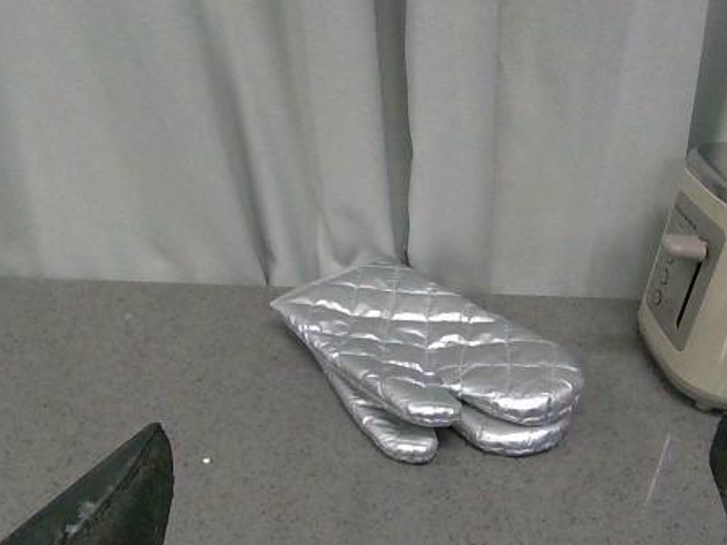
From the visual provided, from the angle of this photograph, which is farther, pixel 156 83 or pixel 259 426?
pixel 156 83

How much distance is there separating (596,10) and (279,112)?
28.9 centimetres

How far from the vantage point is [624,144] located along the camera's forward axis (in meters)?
0.601

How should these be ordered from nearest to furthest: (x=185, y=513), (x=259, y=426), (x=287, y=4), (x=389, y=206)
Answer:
(x=185, y=513) < (x=259, y=426) < (x=287, y=4) < (x=389, y=206)

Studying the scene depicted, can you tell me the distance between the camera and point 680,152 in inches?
23.51

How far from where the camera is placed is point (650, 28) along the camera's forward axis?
55.1 cm

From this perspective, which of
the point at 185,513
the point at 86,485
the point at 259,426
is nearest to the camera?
the point at 86,485

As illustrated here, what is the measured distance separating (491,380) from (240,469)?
7.86 inches

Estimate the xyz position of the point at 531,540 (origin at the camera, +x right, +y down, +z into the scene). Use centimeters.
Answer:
(11.1, 17.7, 41.1)

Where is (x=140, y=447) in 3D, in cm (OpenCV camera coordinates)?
(-3.1, 2.4, 8.7)

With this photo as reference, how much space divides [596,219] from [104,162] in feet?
1.596

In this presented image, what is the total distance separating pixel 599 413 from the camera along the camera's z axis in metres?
0.528

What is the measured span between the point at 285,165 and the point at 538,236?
264mm

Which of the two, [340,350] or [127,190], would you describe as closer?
[340,350]

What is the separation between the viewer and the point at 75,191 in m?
0.654

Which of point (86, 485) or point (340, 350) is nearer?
point (86, 485)

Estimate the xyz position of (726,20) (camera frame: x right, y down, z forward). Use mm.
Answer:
(312, -217, 564)

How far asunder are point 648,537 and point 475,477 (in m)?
0.121

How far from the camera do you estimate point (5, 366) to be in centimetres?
56.4

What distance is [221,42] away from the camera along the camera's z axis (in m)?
0.584

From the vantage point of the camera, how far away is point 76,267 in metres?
0.698

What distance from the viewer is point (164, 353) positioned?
59.0 centimetres

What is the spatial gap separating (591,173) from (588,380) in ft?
0.653
